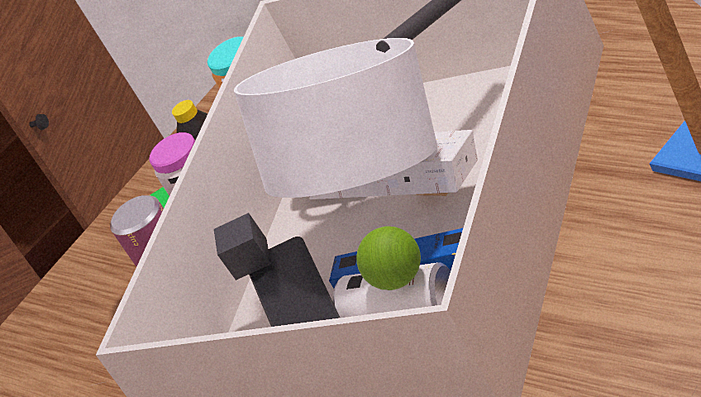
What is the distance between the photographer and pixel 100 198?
308.6cm

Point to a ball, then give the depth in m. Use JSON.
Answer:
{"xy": [388, 258], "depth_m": 1.786}

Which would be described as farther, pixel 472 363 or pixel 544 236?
pixel 544 236

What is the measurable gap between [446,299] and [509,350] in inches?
5.38

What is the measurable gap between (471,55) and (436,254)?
1.256ft

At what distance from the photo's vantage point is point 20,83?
2.93m

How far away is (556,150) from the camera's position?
1.92 meters

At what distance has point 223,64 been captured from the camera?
217.1cm

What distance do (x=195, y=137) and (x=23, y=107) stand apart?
30.75 inches

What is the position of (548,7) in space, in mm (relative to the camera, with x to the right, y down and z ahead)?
(223, -216, 1967)

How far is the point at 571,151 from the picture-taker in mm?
1965

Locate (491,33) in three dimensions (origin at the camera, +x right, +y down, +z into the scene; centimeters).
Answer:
(17.3, -20.2, 213.9)

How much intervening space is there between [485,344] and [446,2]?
0.49m

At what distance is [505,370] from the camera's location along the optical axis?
171.0 cm

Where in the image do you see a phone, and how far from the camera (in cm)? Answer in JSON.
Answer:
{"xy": [293, 286], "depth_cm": 189.5}

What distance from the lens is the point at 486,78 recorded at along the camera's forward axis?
7.117ft

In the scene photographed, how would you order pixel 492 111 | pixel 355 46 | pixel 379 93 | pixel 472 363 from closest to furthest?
pixel 472 363, pixel 379 93, pixel 355 46, pixel 492 111

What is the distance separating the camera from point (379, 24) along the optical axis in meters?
2.17

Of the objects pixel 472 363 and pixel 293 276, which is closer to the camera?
pixel 472 363
